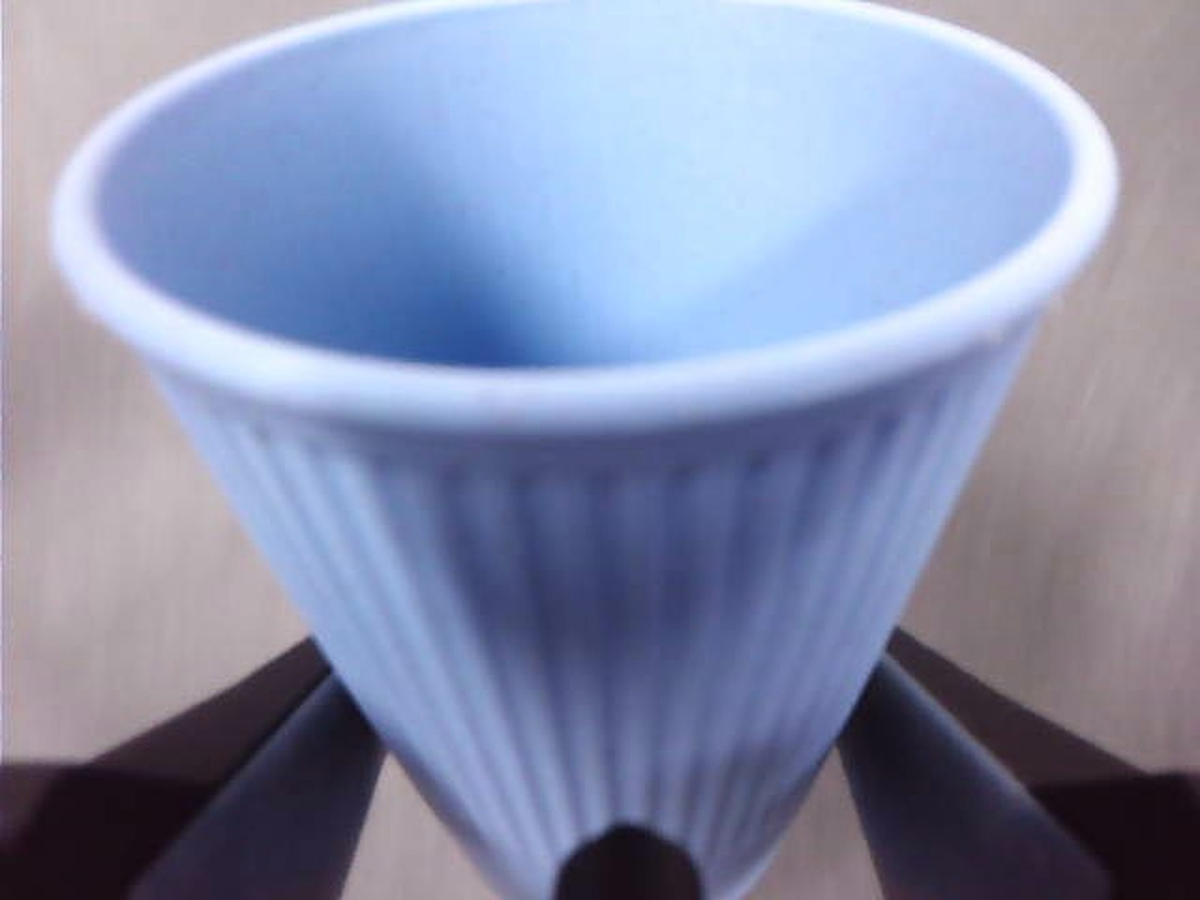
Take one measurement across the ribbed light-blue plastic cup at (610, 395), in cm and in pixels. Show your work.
True size ≈ 7.8 cm
Endpoints: (102, 127), (923, 560)
Size in the image = √((923 - 102)² + (560 - 127)²) = 928 px
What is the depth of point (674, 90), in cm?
10.1
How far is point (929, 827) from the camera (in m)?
0.10
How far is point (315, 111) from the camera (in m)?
0.09
